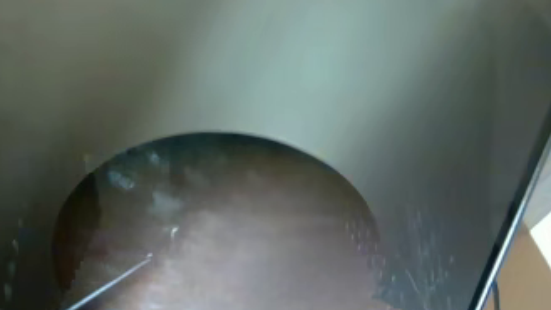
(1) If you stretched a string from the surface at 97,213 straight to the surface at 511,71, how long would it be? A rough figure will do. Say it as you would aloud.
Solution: six centimetres
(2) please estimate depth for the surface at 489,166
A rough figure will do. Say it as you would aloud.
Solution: eight centimetres
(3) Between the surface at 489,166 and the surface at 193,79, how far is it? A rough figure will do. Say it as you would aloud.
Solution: four centimetres
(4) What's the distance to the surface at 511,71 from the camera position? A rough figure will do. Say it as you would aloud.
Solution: seven centimetres
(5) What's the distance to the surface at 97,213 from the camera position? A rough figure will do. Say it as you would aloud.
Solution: eight centimetres
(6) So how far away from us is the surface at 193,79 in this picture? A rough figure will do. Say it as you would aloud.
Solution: seven centimetres
